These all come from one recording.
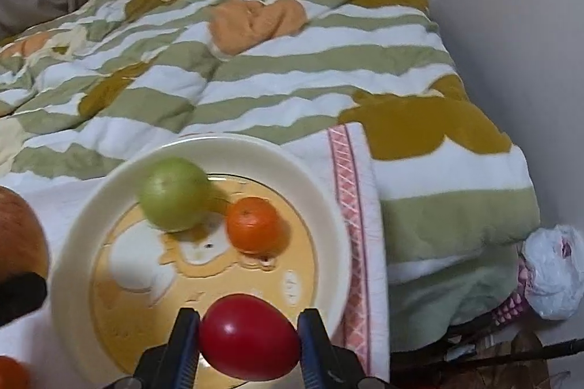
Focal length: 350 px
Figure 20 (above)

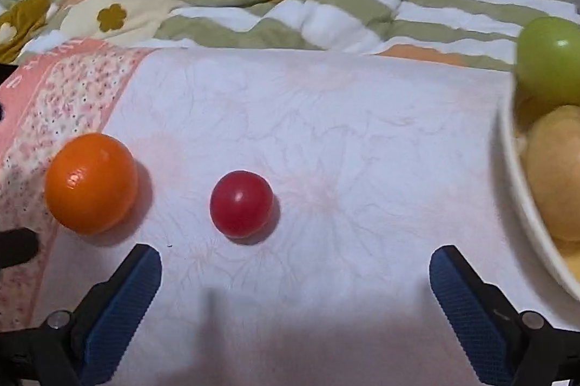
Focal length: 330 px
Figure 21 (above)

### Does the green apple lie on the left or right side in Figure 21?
Right.

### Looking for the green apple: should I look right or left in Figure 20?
Left.

